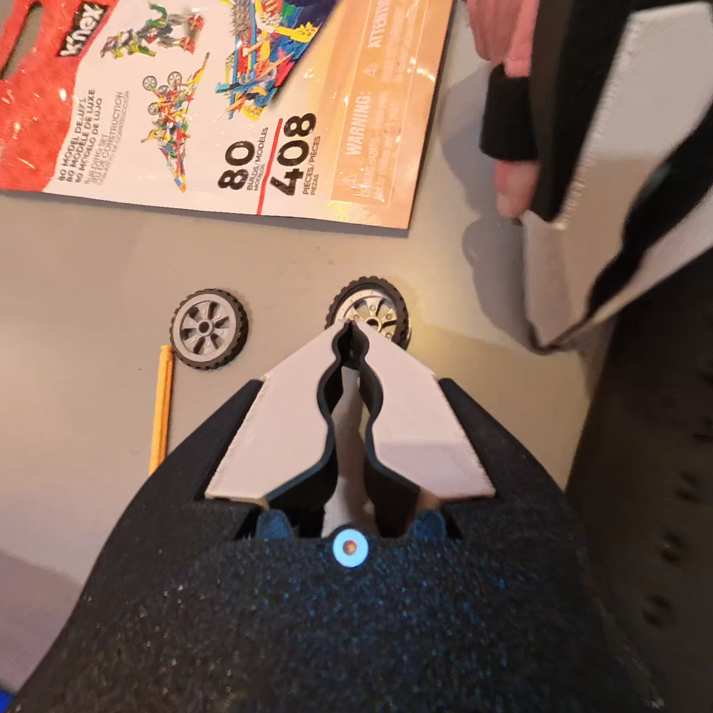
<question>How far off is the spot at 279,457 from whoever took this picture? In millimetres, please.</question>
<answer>~71 millimetres</answer>
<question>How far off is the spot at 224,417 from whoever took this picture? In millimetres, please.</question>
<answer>~82 millimetres</answer>
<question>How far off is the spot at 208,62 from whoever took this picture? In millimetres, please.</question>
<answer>~195 millimetres</answer>
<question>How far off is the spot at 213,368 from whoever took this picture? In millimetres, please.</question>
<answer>~167 millimetres</answer>
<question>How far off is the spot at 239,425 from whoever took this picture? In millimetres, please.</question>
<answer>~80 millimetres</answer>
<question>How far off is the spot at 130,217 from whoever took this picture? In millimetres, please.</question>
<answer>~193 millimetres</answer>
